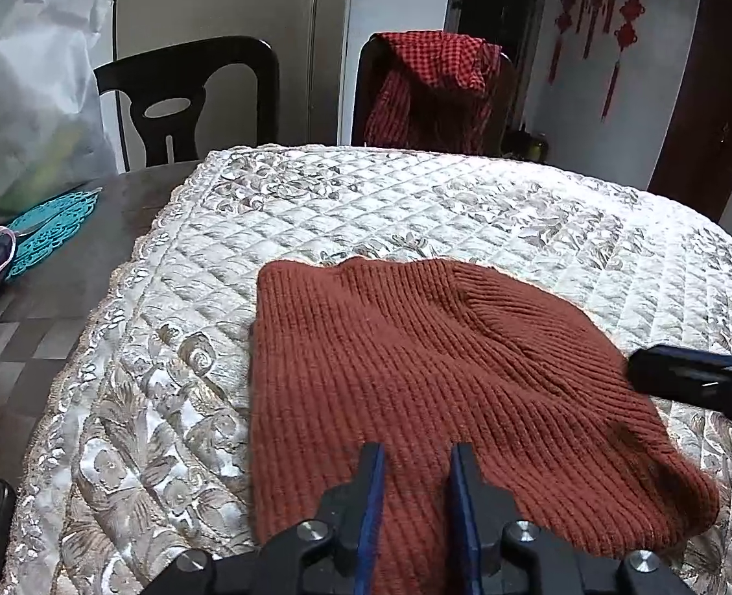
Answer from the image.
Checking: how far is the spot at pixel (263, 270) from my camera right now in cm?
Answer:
22.4
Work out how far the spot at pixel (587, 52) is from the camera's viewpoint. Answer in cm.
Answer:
220.0
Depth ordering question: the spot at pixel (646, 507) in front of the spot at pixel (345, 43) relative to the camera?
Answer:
Yes.
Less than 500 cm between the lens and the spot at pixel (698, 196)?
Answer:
Yes.
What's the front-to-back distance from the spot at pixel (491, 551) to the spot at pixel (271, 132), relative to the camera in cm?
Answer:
57.6
